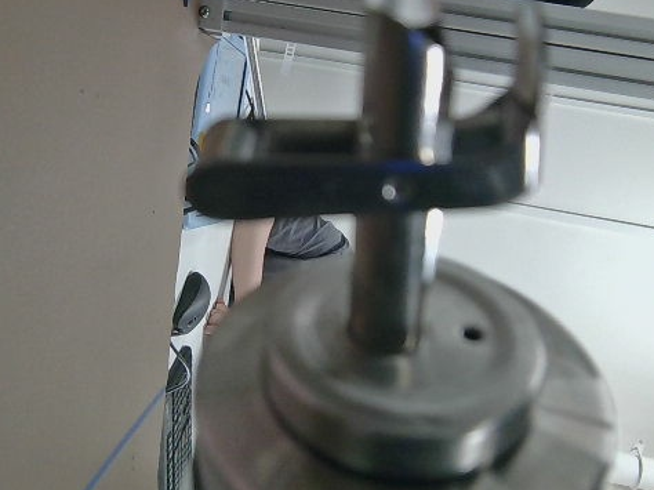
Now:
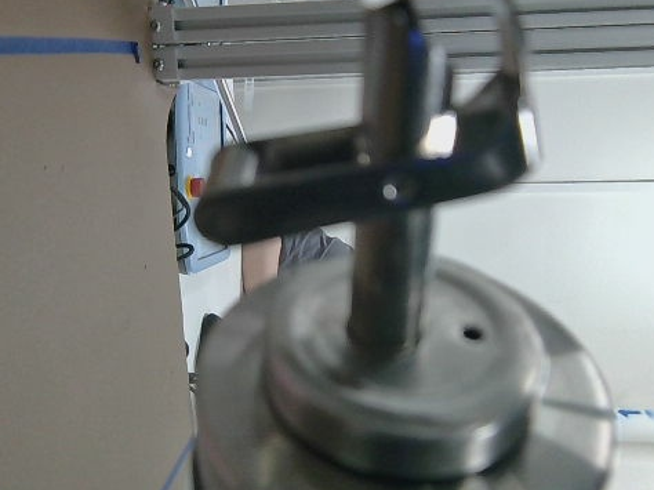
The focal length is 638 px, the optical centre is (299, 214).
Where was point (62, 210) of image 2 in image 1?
[89, 137]
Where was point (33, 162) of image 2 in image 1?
[72, 83]
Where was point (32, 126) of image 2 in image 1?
[77, 46]
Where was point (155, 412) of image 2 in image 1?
[135, 356]
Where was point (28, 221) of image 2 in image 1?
[56, 141]
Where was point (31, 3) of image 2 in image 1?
out of view
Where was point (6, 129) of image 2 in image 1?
[53, 43]
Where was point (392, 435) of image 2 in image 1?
moved
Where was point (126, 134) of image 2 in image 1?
[160, 75]
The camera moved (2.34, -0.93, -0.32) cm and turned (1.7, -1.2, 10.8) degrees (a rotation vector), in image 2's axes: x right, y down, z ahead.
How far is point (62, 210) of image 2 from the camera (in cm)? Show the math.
In image 1: (89, 137)
Lens distortion: small
With the camera's turn undone = (89, 137) rotated by (-1.7, 1.2, -10.8) degrees = (95, 196)
Disparity in x = 95 − 62 = 33 px
Pixels from centre = 95 − 299 = -204 px
Depth = (focal length × move right − pixels from centre × move ahead) ÷ disparity = (638 × 2.34 − (-204) × (-0.32)) ÷ 33 = (1492.92 − 65.28) ÷ 33 = 1427.64 ÷ 33 = 43.3 cm
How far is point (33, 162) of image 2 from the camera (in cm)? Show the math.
In image 1: (72, 83)
Lens distortion: small
With the camera's turn undone = (72, 83) rotated by (-1.7, 1.2, -10.8) degrees = (69, 146)
Disparity in x = 69 − 33 = 36 px
Pixels from centre = 69 − 299 = -230 px
Depth = (focal length × move right − pixels from centre × move ahead) ÷ disparity = (638 × 2.34 − (-230) × (-0.32)) ÷ 36 = (1492.92 − 73.6) ÷ 36 = 1419.32 ÷ 36 = 39.4 cm
